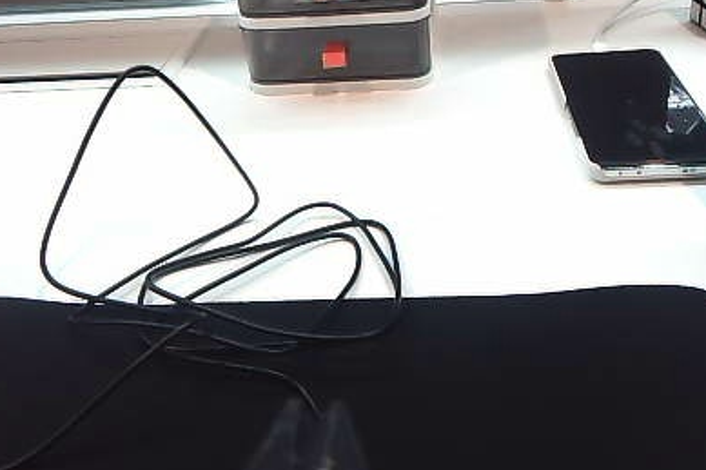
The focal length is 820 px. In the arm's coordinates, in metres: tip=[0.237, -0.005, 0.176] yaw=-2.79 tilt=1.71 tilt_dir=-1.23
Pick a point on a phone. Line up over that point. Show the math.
Phone: pixel (639, 115)
Where the gripper would land: below the picture
Gap right in the picture ≈ 0.140 m
Gap up in the picture ≈ 0.379 m
Picture right, in the arm's axes = (cos(yaw), sin(yaw)) = (cos(-2.79), sin(-2.79)) = (-0.939, -0.344)
Picture up, in the arm's axes = (-sin(yaw), cos(yaw)) = (0.344, -0.939)
Move = gap right × picture right + gap up × picture up = 0.140 × (-0.939, -0.344) + 0.379 × (0.344, -0.939) = (-0.001, -0.404) m
Target = tip + move = (0.237, -0.005) + (-0.001, -0.404) = (0.236, -0.409) m
Length of the move = √((-0.001)² + (-0.404)²) = 0.404 m
Lined up before the move (within 0.02 m)? 0.404 ≥ 0.02, so no
